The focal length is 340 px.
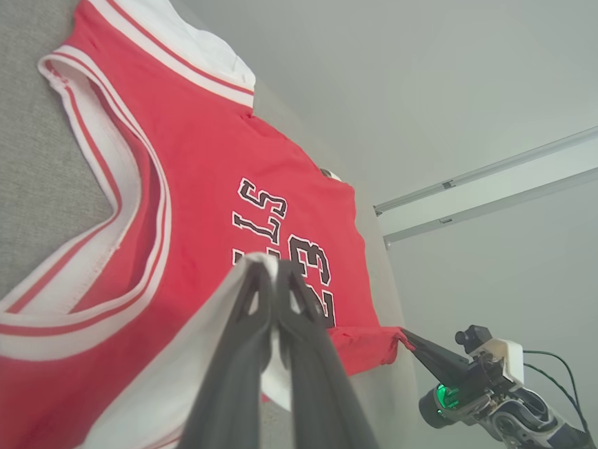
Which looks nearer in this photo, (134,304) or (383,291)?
(134,304)

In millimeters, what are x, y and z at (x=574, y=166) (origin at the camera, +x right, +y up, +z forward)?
(770, 163, 969)

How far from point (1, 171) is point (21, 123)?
0.027 m

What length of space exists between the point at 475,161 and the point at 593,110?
316mm

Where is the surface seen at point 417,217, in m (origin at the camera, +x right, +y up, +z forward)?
(0.393, 0.024, 1.154)

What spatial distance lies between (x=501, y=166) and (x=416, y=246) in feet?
1.180

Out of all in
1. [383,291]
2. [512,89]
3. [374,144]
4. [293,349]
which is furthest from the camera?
[374,144]

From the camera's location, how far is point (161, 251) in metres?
0.178

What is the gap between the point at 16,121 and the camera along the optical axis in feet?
0.459

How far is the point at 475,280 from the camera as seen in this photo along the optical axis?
1079mm

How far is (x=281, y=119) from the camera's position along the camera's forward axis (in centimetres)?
42.1

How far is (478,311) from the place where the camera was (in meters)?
1.075

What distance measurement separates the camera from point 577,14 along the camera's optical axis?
0.651 m

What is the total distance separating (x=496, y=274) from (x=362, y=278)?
0.798 metres

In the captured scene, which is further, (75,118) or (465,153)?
(465,153)

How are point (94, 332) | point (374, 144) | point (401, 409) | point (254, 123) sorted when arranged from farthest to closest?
1. point (374, 144)
2. point (401, 409)
3. point (254, 123)
4. point (94, 332)

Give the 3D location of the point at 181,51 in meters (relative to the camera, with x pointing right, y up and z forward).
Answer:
(-0.085, 0.125, 0.237)

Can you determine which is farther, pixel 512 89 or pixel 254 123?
pixel 512 89

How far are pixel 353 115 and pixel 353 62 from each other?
16.9cm

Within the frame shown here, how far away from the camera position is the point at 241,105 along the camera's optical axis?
29.7cm

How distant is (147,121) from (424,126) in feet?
2.861

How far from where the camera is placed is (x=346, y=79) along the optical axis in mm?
753

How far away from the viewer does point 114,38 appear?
0.634 ft
